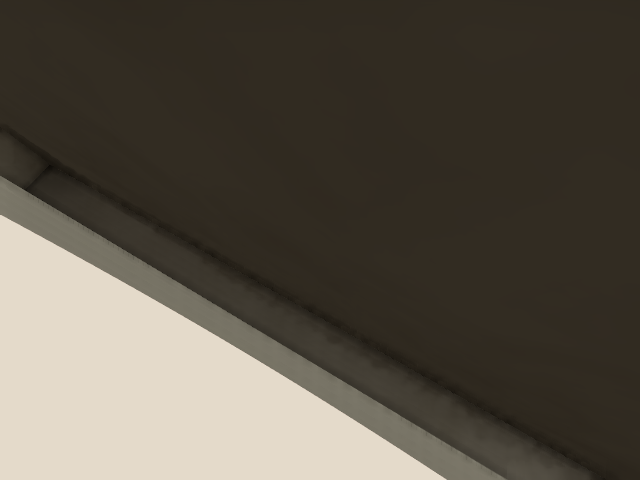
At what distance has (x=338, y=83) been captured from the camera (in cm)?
27.5

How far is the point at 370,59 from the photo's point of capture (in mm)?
240

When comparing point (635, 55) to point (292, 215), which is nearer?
point (635, 55)

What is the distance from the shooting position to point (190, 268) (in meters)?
1.73

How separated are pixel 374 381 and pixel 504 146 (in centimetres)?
145.9

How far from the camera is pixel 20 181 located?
1882mm

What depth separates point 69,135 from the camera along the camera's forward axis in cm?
99.6

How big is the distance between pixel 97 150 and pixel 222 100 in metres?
0.80

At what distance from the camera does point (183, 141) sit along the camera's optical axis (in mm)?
564

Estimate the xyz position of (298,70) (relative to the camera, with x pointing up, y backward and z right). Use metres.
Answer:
(0.146, -0.286, -0.018)

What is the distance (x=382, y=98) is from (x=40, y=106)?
101.9 centimetres

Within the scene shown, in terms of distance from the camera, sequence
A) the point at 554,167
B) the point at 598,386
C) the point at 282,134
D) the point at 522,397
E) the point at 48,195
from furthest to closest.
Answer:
1. the point at 48,195
2. the point at 522,397
3. the point at 598,386
4. the point at 282,134
5. the point at 554,167

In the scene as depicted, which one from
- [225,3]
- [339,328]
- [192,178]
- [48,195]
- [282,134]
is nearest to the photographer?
[225,3]

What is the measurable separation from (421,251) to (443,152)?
0.665 ft

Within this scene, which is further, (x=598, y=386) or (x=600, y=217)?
(x=598, y=386)

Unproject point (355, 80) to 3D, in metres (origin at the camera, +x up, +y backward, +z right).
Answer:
(0.126, -0.263, 0.028)

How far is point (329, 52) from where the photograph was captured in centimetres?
25.3

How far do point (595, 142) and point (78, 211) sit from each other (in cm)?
225.7

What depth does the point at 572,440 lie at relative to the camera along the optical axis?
1.04 metres

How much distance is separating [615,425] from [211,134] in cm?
95.1

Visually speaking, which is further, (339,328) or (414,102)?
(339,328)

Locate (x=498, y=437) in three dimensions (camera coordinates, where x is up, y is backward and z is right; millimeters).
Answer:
(-844, -1422, 763)

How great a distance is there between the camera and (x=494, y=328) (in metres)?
0.56
